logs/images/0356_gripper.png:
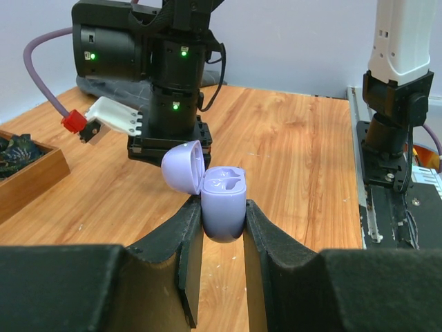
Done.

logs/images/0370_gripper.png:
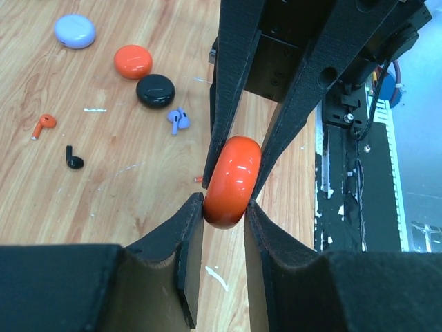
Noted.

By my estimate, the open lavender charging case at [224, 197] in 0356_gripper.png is 111 mm from the camera.
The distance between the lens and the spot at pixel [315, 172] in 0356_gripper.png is 442 mm.
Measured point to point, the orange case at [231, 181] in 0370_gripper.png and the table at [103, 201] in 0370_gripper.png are 226 mm apart.
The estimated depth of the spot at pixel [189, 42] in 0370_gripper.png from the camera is 407 mm.
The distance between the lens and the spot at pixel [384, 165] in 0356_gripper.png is 437 mm.
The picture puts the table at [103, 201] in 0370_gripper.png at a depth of 297 mm.
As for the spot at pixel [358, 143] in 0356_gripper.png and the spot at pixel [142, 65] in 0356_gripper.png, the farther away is the spot at pixel [358, 143] in 0356_gripper.png.
